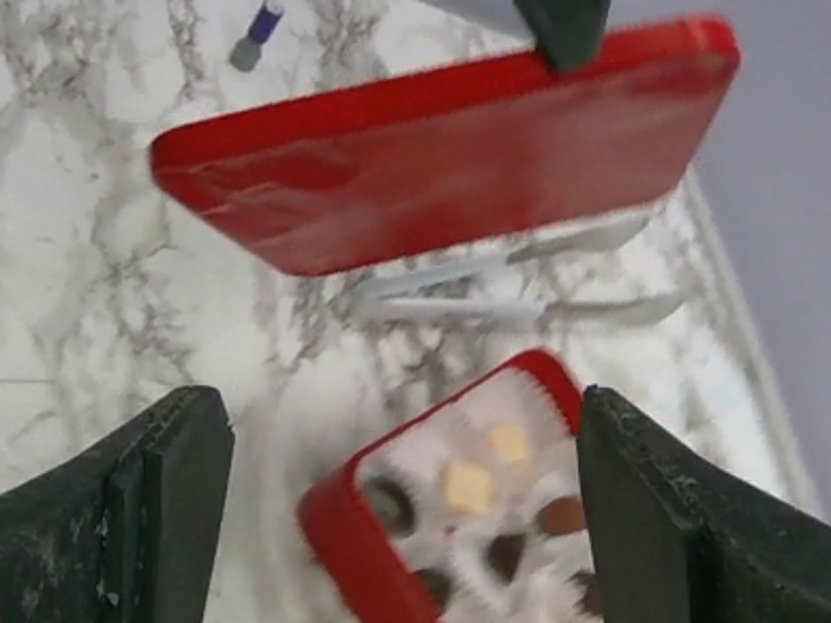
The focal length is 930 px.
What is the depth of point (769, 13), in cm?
87.0
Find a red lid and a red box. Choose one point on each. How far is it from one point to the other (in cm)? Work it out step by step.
Red lid: at (435, 159), depth ≈ 29.3 cm
Red box: at (390, 604), depth ≈ 44.6 cm
Offset in the image plane ≈ 19.4 cm
Depth offset = 44.6 - 29.3 = 15.3 cm
Distance = sqrt(offset in the image plane^2 + depth offset^2) = sqrt(19.4^2 + 15.3^2) = 24.7 cm
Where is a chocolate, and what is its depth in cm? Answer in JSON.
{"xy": [504, 551], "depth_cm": 52.8}
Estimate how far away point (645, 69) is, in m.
0.266
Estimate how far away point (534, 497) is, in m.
0.559
